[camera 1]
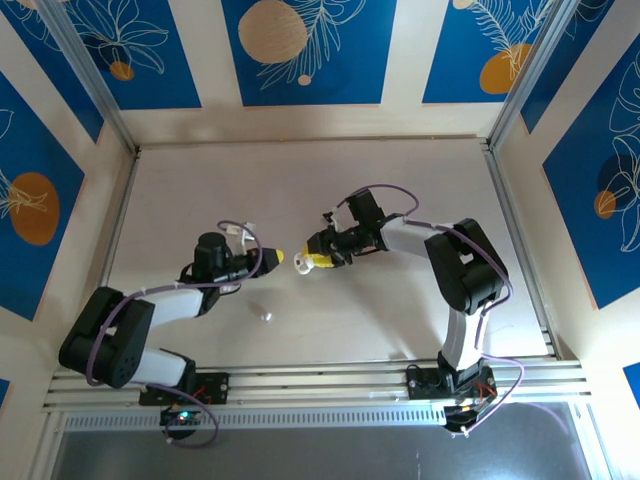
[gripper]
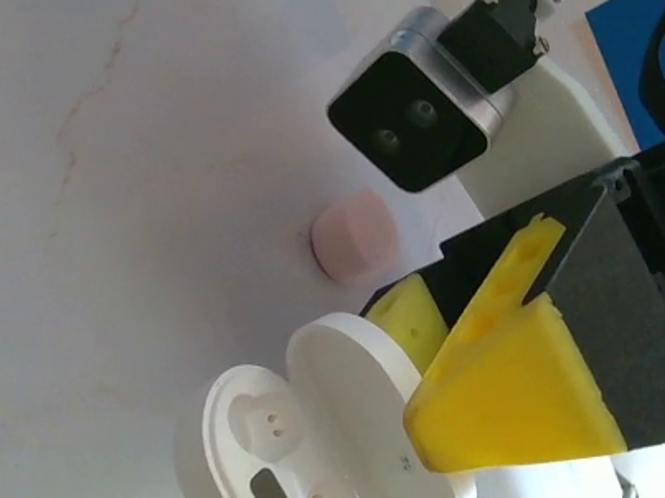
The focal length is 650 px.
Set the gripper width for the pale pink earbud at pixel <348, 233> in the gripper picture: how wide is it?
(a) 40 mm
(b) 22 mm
a
